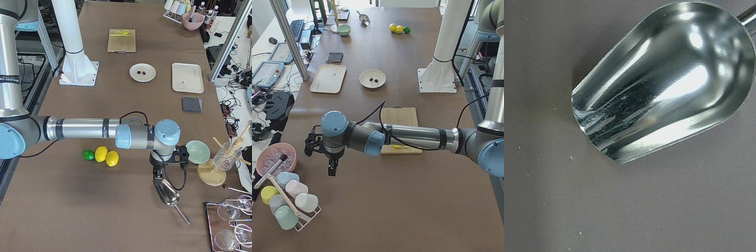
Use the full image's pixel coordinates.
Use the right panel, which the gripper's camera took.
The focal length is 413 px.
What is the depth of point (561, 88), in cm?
34.3
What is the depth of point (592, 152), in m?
0.343
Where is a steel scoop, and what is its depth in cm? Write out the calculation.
Position in the image: (665, 81)
Edges: (684, 0), (753, 79)
Span in the image = √((753 - 684)² + (79 - 0)²) = 105 px
Real span ≈ 7.7 cm
Distance from the camera = focal length × real span / span in the image = 413 × 7.7 / 105 = 30.3 cm
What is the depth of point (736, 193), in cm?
34.5
